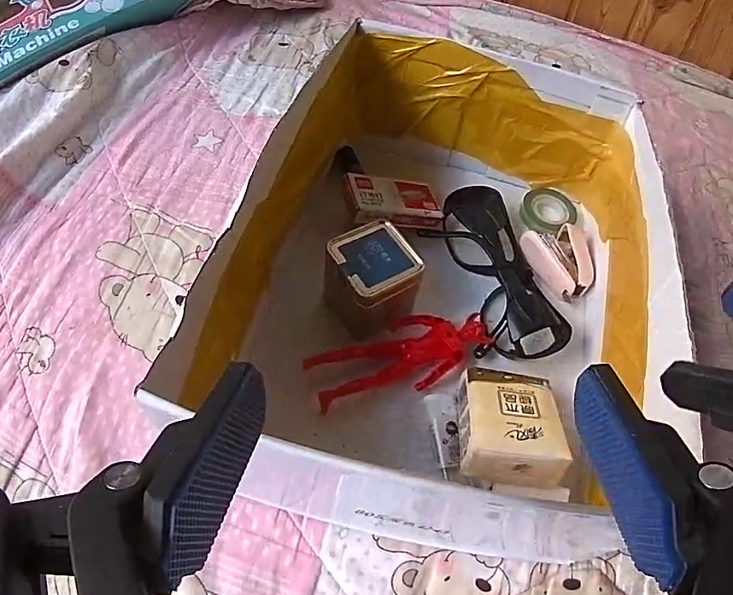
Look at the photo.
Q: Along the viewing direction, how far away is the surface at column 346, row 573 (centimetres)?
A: Roughly 25.8 centimetres.
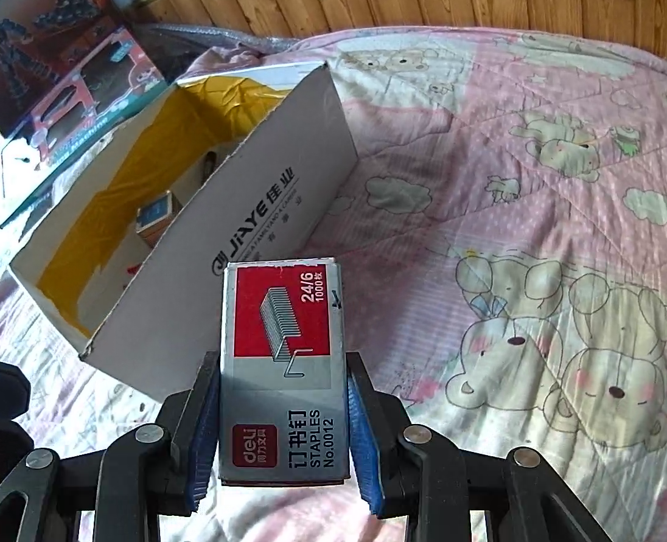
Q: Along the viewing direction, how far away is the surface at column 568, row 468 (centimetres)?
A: Roughly 17.7 centimetres.
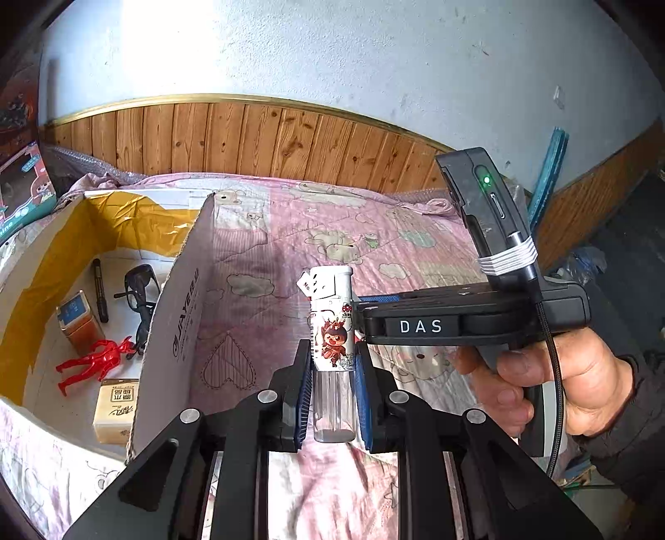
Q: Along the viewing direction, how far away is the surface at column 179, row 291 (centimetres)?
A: Roughly 18.2 centimetres.
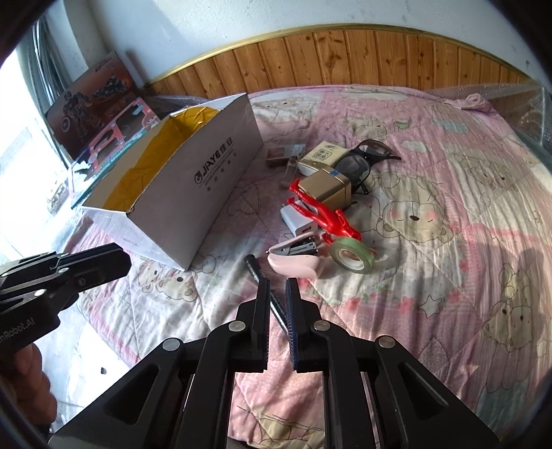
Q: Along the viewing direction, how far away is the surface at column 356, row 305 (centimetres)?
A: Roughly 19.2 centimetres.
